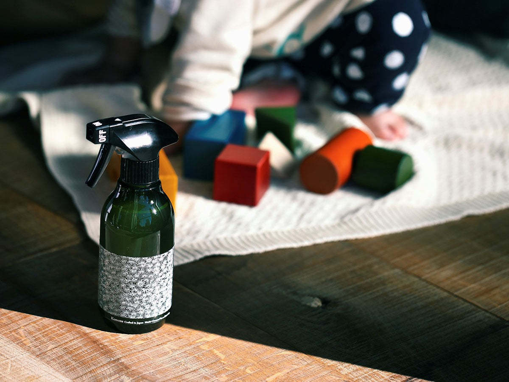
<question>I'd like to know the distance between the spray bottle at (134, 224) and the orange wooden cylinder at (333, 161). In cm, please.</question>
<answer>35.0 cm</answer>
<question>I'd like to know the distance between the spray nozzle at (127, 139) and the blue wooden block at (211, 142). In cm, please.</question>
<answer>32.8 cm</answer>
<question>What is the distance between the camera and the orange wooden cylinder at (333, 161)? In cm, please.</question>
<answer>116.5 cm</answer>
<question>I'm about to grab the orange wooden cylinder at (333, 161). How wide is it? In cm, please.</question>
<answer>4.9 cm</answer>
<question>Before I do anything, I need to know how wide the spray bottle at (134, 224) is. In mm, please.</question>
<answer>65 mm</answer>
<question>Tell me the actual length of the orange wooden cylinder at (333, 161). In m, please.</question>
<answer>0.097 m</answer>
